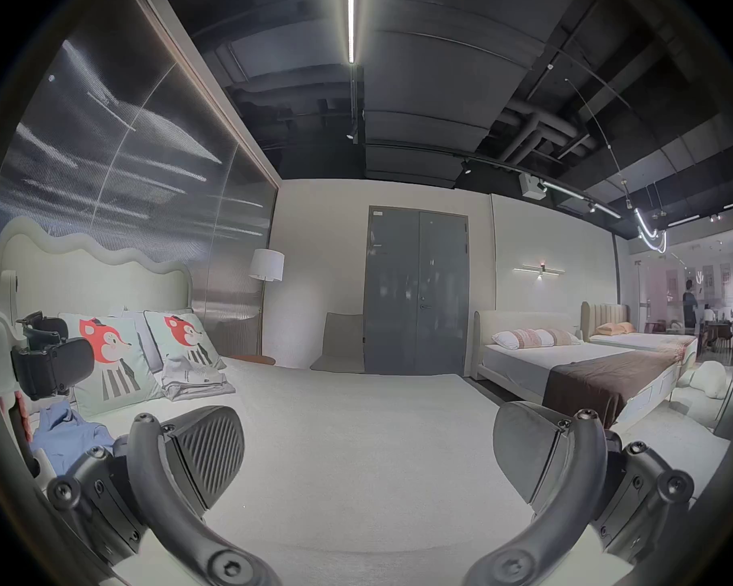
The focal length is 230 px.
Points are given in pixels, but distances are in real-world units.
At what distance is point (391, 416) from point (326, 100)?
12.665ft

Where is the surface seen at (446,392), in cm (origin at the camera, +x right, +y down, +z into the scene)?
(40.0, 50.1, 102.9)

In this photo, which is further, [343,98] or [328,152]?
[328,152]

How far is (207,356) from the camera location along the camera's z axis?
1.030 metres

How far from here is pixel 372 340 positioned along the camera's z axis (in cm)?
291.9

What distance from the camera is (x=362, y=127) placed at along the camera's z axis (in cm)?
207.8

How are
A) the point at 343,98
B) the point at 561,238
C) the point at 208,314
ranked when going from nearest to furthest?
the point at 208,314 → the point at 343,98 → the point at 561,238

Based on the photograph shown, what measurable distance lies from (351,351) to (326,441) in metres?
1.504

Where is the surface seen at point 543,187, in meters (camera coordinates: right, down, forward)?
(2.284, -1.384, 2.185)

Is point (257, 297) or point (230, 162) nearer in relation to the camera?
point (230, 162)

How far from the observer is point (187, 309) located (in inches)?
52.48

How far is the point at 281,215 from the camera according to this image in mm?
3040

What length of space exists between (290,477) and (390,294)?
263.7cm

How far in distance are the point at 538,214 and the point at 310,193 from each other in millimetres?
3712

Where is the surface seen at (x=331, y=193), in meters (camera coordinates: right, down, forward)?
(-0.506, -1.415, 3.057)

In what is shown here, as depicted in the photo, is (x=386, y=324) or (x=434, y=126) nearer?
(x=434, y=126)

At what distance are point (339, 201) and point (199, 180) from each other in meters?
1.937

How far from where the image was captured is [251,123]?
277.2 cm

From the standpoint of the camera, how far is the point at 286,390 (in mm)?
965

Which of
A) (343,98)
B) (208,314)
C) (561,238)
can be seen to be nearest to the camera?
(208,314)

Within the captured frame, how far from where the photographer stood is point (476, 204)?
3036mm

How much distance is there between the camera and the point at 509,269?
2943 mm

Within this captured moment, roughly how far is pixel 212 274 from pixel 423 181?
2.908m
